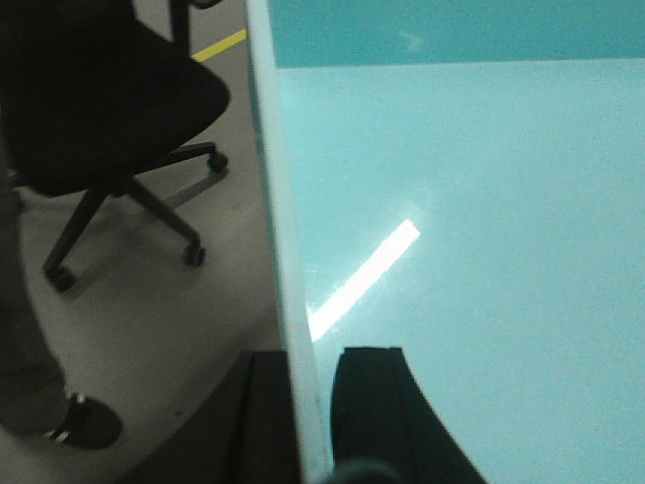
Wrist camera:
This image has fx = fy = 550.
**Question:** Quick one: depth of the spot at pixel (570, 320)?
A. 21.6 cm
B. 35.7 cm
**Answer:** A

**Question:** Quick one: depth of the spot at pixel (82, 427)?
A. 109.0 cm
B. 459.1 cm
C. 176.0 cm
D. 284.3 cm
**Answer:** A

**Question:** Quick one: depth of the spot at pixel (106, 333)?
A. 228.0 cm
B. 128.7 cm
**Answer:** B

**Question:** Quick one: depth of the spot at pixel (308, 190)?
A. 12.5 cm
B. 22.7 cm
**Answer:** B

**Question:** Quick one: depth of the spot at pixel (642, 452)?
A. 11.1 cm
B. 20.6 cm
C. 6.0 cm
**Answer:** B

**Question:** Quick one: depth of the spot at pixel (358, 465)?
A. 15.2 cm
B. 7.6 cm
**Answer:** B

